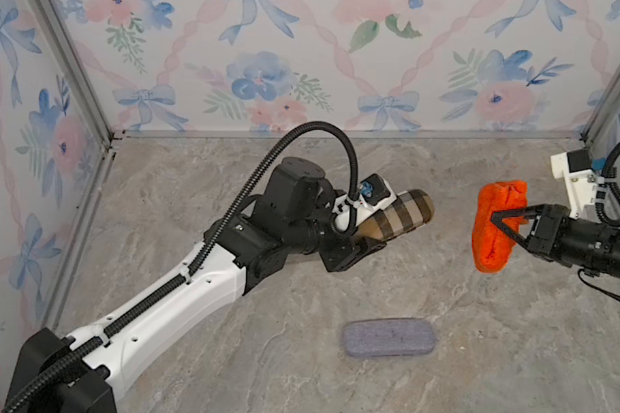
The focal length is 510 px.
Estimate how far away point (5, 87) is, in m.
0.89
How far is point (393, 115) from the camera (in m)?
1.24
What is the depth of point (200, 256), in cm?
52.5
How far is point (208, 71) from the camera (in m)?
1.14
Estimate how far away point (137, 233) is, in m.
1.06
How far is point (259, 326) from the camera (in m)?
0.93
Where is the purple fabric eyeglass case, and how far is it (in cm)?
(360, 337), 88.5 cm
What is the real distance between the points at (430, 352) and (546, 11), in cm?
70.6
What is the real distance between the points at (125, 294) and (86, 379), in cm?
58.1
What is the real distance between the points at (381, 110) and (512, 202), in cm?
59.3
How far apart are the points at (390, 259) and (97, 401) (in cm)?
69.3
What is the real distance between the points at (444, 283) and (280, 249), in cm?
50.4
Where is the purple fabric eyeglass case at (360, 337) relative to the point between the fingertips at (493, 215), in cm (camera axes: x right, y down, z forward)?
-16.8, 22.3, 18.3
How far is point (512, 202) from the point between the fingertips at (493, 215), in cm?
3.3
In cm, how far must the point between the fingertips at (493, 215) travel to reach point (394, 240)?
14.7
